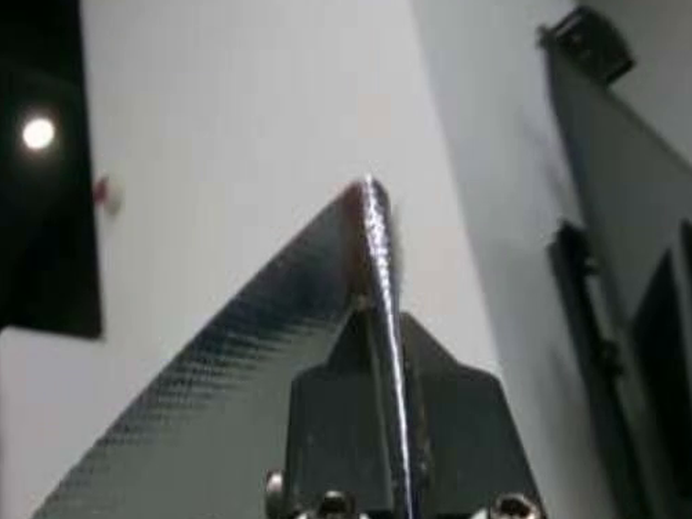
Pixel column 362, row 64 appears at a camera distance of 1.34 meters.
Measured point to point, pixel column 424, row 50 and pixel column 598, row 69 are 0.46 meters apart.
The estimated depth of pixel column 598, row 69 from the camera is 1.49 meters.
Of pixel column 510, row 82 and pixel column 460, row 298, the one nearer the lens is pixel column 460, row 298.
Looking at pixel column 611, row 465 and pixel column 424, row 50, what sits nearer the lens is pixel column 611, row 465.
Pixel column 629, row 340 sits 0.88 meters from the camera.
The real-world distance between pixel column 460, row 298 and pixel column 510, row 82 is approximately 0.54 meters.
